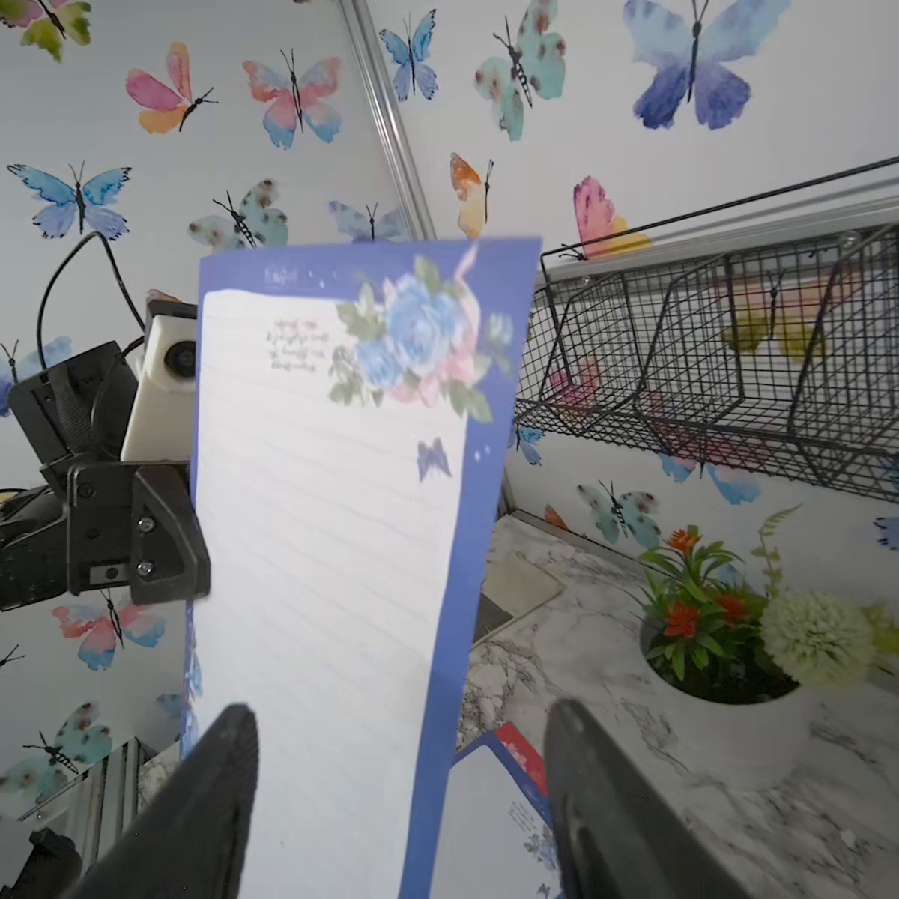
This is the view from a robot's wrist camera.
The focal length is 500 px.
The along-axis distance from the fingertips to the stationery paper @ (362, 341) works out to 0.07 m.
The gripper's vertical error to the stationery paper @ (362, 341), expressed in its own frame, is 0.05 m up.
